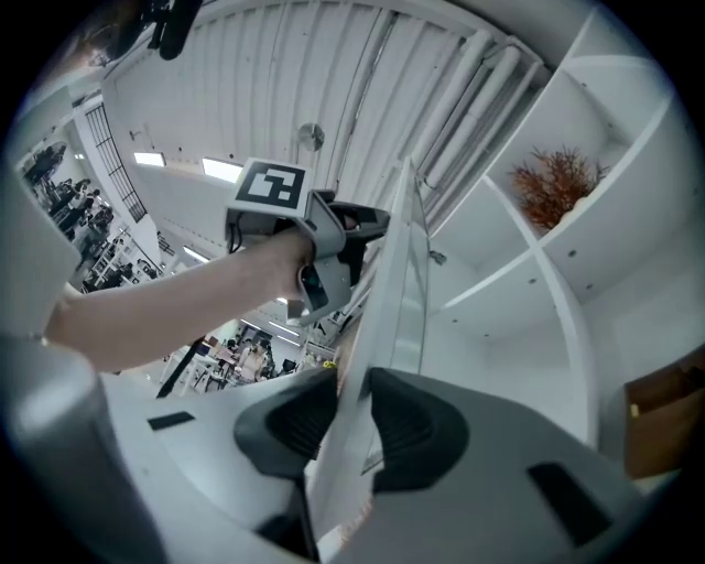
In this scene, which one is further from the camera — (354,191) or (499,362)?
(354,191)

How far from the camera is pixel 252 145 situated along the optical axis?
1.319m

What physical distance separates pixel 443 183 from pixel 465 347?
3.353 feet

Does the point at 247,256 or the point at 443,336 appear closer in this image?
the point at 247,256

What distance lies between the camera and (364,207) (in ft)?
0.590

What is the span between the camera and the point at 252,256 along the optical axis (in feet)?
0.424

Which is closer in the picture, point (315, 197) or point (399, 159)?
point (315, 197)

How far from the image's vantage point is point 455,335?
0.383m

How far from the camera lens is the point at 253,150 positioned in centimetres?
135.9

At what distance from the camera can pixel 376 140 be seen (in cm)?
109.4

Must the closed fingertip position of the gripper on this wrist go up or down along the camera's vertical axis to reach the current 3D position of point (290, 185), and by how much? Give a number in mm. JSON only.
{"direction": "up", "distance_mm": 138}

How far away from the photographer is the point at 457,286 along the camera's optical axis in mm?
485

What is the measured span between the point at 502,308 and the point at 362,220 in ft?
1.135

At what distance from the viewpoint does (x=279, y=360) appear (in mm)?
4984

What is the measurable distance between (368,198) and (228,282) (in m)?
1.682

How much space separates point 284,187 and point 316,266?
0.244ft

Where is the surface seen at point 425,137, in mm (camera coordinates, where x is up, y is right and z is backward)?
(813, 409, -701)

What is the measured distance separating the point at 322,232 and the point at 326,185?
1710mm

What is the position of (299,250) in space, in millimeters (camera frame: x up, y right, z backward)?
(31, -49, -150)

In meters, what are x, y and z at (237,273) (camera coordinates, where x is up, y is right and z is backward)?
(0.008, -0.092, -0.118)

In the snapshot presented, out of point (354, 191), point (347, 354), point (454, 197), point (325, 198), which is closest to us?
point (325, 198)

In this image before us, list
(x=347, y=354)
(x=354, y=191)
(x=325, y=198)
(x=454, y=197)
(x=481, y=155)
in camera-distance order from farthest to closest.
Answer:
(x=347, y=354) > (x=354, y=191) > (x=454, y=197) > (x=481, y=155) > (x=325, y=198)

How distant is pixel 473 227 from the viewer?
1.530ft

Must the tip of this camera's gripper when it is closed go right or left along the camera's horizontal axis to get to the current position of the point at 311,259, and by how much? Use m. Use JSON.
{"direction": "left", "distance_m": 0.031}

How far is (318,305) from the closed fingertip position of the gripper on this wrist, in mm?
58

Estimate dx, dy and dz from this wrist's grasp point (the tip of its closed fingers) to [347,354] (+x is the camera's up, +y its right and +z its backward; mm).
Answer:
(-1031, -60, -2334)

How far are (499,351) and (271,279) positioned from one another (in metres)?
0.566
